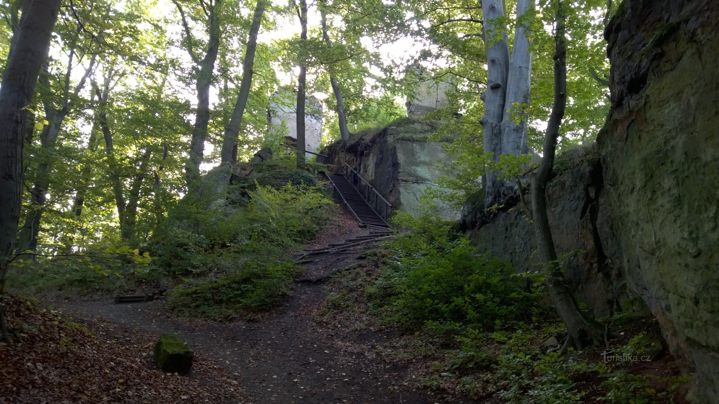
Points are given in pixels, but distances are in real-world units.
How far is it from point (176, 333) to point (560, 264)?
6.31 metres

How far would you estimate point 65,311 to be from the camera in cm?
636

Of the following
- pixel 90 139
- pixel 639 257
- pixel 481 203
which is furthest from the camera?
pixel 90 139

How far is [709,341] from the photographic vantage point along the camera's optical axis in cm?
272

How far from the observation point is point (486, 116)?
9188 millimetres

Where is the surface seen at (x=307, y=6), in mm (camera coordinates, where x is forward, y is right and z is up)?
(20188, -2577, 9617)

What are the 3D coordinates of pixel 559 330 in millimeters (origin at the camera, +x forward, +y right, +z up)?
(4949, 2413, -1554)

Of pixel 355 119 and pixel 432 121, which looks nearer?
pixel 432 121

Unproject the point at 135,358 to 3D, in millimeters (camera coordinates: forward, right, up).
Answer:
(4820, -2631, -1834)

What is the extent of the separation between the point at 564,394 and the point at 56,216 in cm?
876

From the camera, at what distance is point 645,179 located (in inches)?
137

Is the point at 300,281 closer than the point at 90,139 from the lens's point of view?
Yes

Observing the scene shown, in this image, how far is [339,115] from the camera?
77.7 feet

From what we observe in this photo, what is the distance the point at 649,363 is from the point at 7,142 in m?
6.22

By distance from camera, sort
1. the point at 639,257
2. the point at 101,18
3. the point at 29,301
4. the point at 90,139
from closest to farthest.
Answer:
the point at 639,257
the point at 29,301
the point at 101,18
the point at 90,139

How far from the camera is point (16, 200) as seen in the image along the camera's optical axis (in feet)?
12.8

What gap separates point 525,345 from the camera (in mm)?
5008

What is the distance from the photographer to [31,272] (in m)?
9.40

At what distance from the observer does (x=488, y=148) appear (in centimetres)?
889

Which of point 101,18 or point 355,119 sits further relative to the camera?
point 355,119

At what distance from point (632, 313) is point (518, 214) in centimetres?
317

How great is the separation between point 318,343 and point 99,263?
156 inches

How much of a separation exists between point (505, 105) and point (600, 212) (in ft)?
12.9
